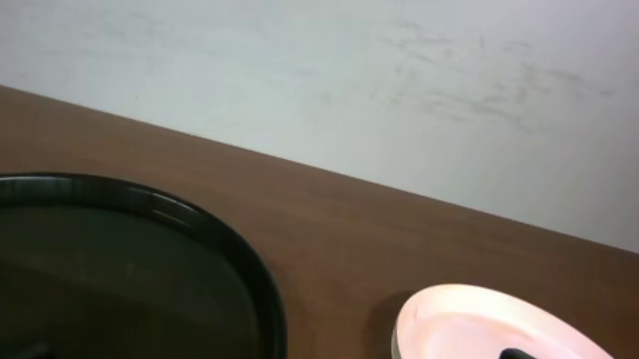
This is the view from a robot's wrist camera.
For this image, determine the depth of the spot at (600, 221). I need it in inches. 24.3 inches
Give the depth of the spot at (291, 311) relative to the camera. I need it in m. 0.358 metres
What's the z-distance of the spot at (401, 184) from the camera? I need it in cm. 63.3 centimetres
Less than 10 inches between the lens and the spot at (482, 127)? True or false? false
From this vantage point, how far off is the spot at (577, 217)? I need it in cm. 61.9 centimetres
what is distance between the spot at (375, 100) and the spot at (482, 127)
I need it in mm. 137 millimetres
